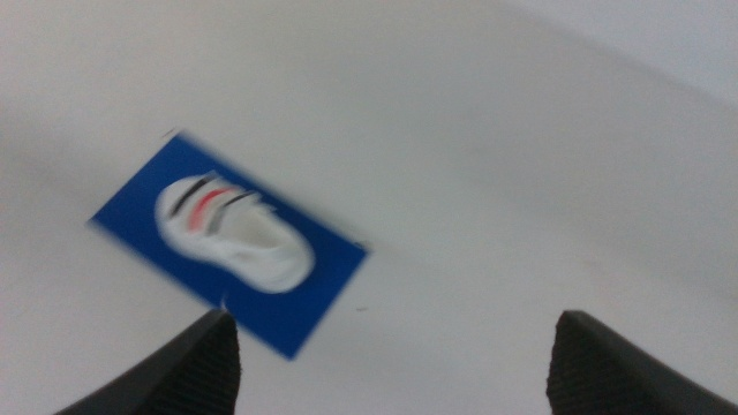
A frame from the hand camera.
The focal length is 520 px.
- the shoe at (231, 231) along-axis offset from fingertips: 22.8 centimeters
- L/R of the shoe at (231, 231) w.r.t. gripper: left
